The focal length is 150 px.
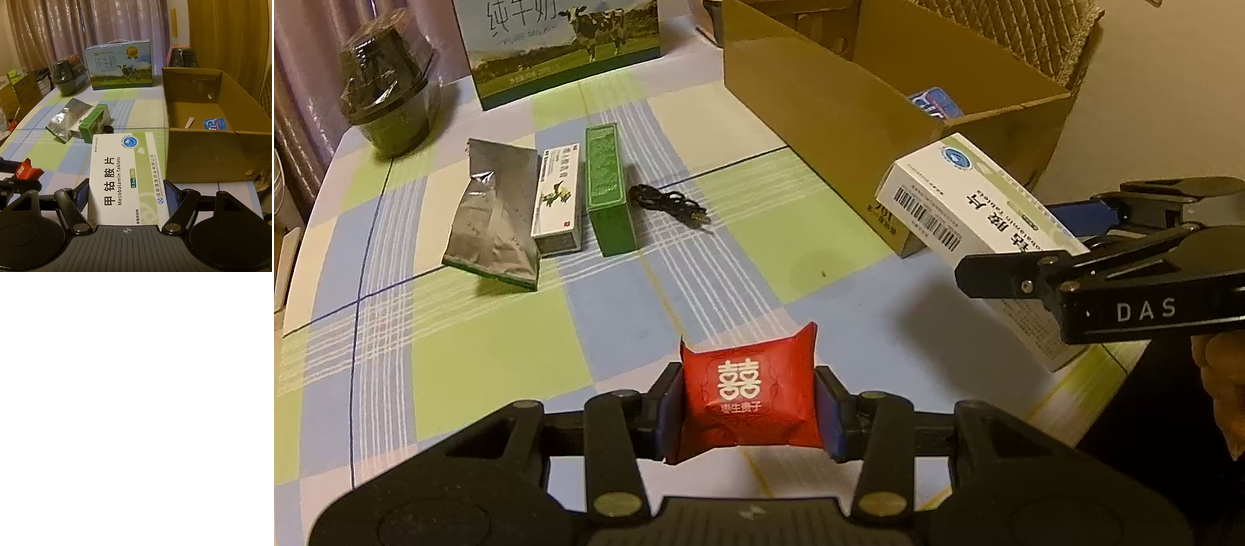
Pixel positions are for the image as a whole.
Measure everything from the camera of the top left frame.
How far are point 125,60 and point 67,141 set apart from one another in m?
0.388

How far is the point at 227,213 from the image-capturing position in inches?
2.38

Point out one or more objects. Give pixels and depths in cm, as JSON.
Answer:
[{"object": "pale stick", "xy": [189, 122], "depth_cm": 42.5}, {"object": "open cardboard box", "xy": [219, 150], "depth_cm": 22.3}, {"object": "blue packet", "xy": [214, 123], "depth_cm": 30.6}, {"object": "white Mecobalamin tablet box", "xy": [127, 173], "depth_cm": 13.1}]

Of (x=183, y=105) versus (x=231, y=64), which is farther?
(x=231, y=64)

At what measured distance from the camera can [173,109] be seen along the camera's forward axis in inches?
19.45

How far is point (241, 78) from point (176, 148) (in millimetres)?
805

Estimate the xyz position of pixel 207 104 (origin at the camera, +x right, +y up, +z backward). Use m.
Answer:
(0.251, 0.112, -0.508)

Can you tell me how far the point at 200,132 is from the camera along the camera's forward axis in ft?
0.677

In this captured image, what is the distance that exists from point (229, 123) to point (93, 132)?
15.62 inches

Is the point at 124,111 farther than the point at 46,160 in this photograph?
Yes

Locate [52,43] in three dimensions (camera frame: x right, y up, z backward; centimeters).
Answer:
(-88.7, 103.5, -131.9)

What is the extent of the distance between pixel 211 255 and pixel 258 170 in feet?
0.996

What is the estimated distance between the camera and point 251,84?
714 millimetres

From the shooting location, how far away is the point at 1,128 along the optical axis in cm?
91.7

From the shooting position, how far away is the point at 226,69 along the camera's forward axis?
2.278ft

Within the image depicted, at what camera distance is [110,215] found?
10.7cm

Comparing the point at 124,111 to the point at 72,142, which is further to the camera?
the point at 124,111

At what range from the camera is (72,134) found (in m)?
0.434
